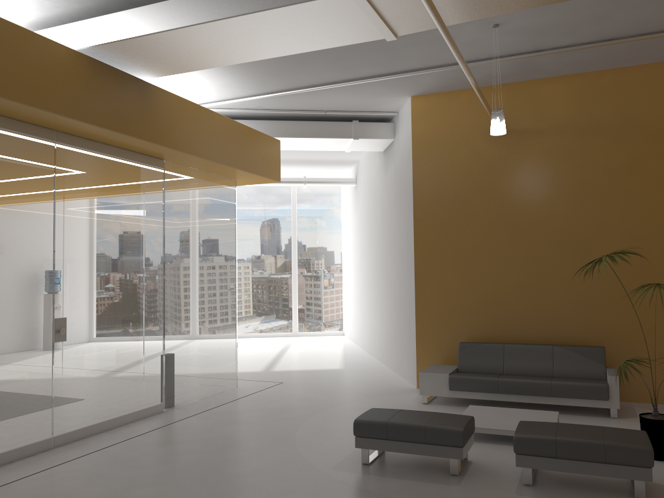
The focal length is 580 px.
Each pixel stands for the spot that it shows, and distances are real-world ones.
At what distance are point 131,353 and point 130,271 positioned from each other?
3.25 ft

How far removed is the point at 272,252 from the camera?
16.7 meters

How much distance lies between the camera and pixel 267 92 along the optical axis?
8.71 meters

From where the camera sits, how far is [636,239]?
302 inches

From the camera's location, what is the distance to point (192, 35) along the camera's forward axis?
5.51m

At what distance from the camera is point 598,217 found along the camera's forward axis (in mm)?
7870

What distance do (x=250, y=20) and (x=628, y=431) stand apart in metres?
4.77

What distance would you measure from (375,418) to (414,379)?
3.79 m

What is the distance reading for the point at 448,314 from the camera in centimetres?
863

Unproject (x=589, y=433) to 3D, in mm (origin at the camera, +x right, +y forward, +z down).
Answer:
(2082, 4668, 1490)

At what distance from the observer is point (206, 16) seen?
5.24 meters

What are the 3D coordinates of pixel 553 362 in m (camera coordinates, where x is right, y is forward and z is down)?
(2.93, 7.62, 1.50)

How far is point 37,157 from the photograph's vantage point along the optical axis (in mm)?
5851

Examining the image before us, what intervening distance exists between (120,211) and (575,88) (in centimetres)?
630

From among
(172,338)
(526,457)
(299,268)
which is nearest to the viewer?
(526,457)

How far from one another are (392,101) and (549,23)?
3184mm

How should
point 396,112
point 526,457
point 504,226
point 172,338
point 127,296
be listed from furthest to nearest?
1. point 396,112
2. point 504,226
3. point 172,338
4. point 127,296
5. point 526,457

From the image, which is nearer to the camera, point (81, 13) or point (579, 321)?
point (81, 13)

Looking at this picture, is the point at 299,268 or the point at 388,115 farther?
the point at 299,268

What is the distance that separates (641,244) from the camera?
25.1ft

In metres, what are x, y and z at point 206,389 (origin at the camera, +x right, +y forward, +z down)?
(-1.81, 8.31, 2.02)

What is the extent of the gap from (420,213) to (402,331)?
2074mm
